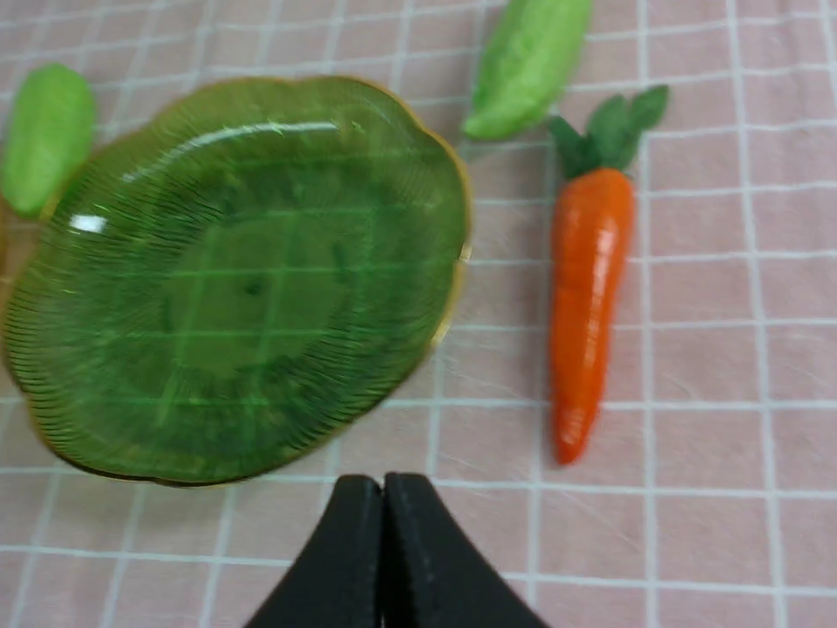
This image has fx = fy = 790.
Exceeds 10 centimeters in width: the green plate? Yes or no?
Yes.
